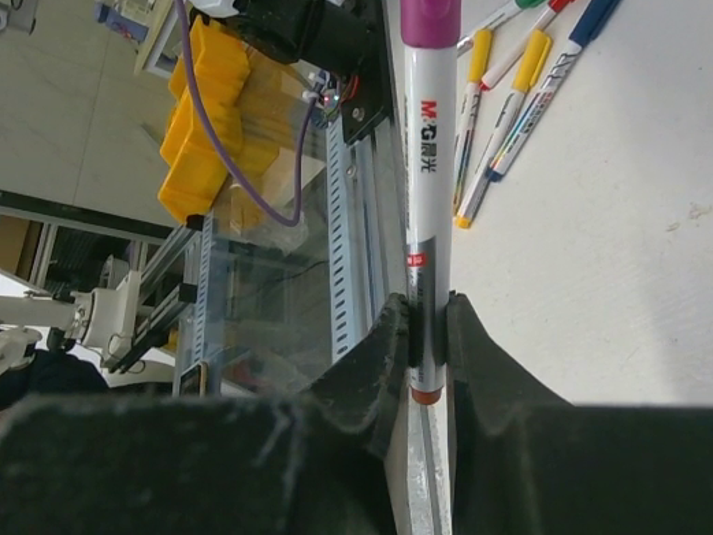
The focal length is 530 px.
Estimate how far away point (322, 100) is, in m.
0.601
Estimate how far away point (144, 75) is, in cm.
273.6
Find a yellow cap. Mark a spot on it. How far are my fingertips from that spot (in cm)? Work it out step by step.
Where the fingertips would meet: pixel (430, 306), depth ≈ 14.9 cm
Yellow cap: pixel (538, 47), depth ≈ 34.8 cm
Forward = object depth − fingertip depth = 34.8 − 14.9 = 19.9 cm
Right of the fingertips ≈ 6.9 cm
Down from the fingertips ≈ -14.6 cm
Distance = √(forward² + right² + down²) = √(19.9² + 6.9² + (-14.6)²) = 25.6 cm
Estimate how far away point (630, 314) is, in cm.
26.8
